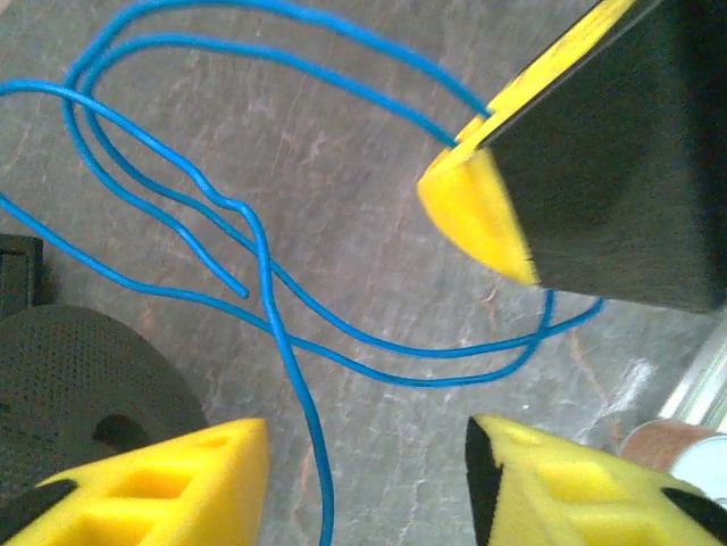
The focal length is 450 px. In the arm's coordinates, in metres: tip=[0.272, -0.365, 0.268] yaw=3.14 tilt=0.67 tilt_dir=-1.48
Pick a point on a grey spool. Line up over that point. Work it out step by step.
Grey spool: at (89, 393)
Where the gripper would land: (394, 391)
Offset right in the picture ~ -0.167 m
Offset up in the picture ~ 0.004 m
Picture right, in the arm's axes = (cos(yaw), sin(yaw)) = (cos(3.14), sin(3.14)) = (-1.000, 0.002)
Picture up, in the arm's axes = (-sin(yaw), cos(yaw)) = (-0.002, -1.000)
Move = offset right * picture right + offset up * picture up = -0.167 * (-1.000, 0.002) + 0.004 * (-0.002, -1.000) = (0.167, -0.004) m
Target = tip + move = (0.272, -0.365) + (0.167, -0.004) = (0.439, -0.369) m
Distance to move = sqrt(0.167**2 + (-0.004)**2) = 0.167 m
Lined up before moving (within 0.02 m)? 0.167 >= 0.02, so no
